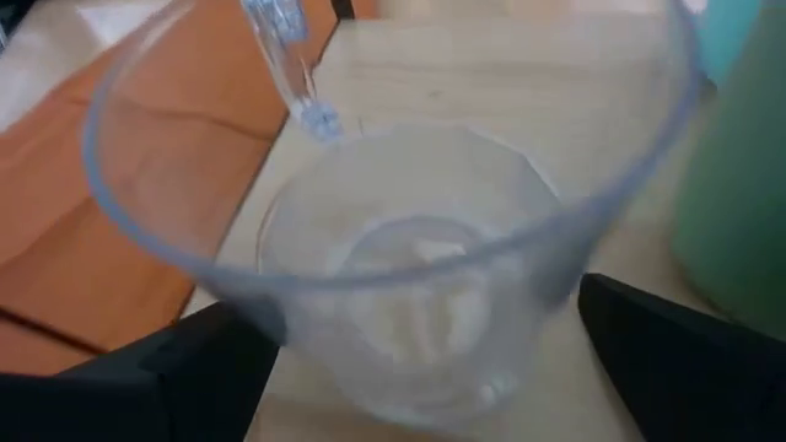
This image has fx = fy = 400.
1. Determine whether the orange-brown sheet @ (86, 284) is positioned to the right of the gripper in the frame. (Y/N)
N.
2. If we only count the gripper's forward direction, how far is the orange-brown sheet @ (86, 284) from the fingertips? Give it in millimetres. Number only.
67
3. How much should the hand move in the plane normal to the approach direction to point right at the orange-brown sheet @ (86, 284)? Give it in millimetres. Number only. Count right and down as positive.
(-156, 36)
